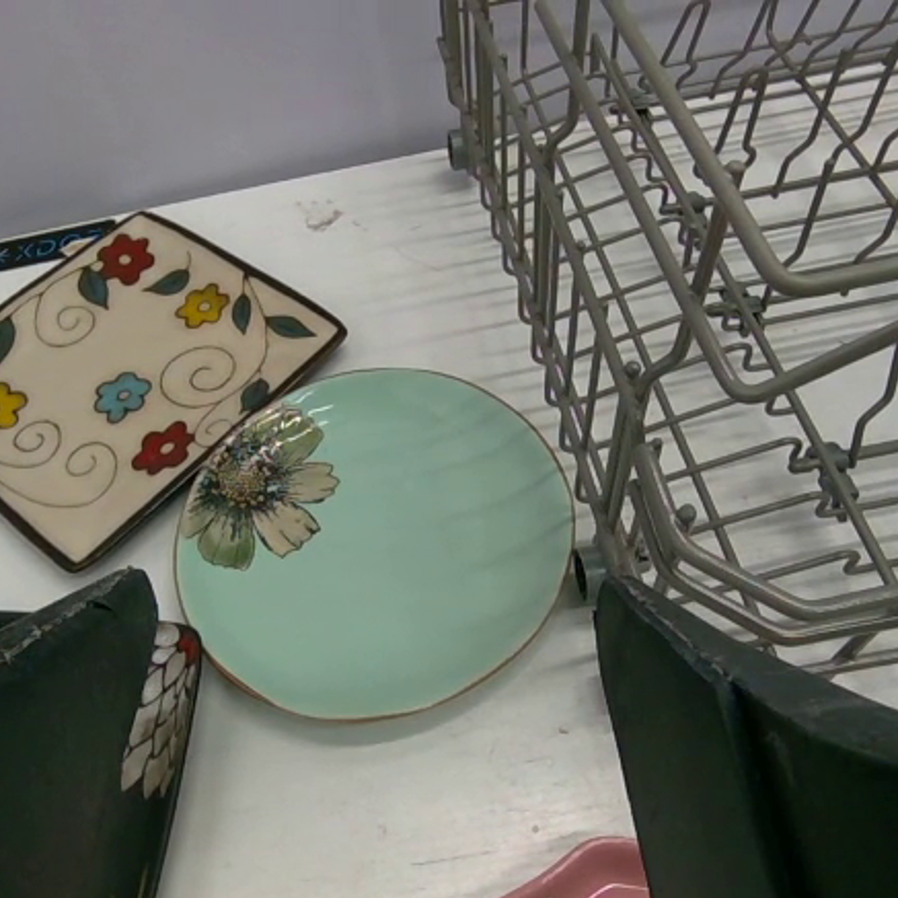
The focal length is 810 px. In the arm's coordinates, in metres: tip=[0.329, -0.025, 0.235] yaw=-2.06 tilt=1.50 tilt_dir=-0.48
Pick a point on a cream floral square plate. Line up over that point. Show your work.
Cream floral square plate: pixel (89, 395)
Where the gripper would land: (447, 850)
Offset right in the image: about -0.211 m
Offset up in the image: about 0.260 m
Image right, in the arm's axes = (cos(yaw), sin(yaw)) = (cos(-2.06), sin(-2.06)) = (-0.470, -0.883)
Image up, in the arm's axes = (-sin(yaw), cos(yaw)) = (0.883, -0.470)
Move = offset right * image right + offset up * image up = -0.211 * (-0.470, -0.883) + 0.260 * (0.883, -0.470) = (0.329, 0.064) m
Target = tip + move = (0.329, -0.025) + (0.329, 0.064) = (0.658, 0.039) m
Length of the move = sqrt(0.329^2 + 0.064^2) = 0.335 m
Lined up to begin with (within 0.02 m)? 0.335 >= 0.02, so no
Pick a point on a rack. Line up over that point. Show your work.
Rack: pixel (788, 453)
Where the gripper would land: (447, 850)
Offset right in the image: about 0.177 m
Offset up in the image: about 0.182 m
Image right, in the arm's axes = (cos(yaw), sin(yaw)) = (cos(-2.06), sin(-2.06)) = (-0.470, -0.883)
Image up, in the arm's axes = (-sin(yaw), cos(yaw)) = (0.883, -0.470)
Move = offset right * image right + offset up * image up = 0.177 * (-0.470, -0.883) + 0.182 * (0.883, -0.470) = (0.078, -0.242) m
Target = tip + move = (0.329, -0.025) + (0.078, -0.242) = (0.407, -0.267) m
Length of the move = sqrt(0.078^2 + (-0.242)^2) = 0.254 m
Lined up to begin with (within 0.02 m)? 0.254 >= 0.02, so no
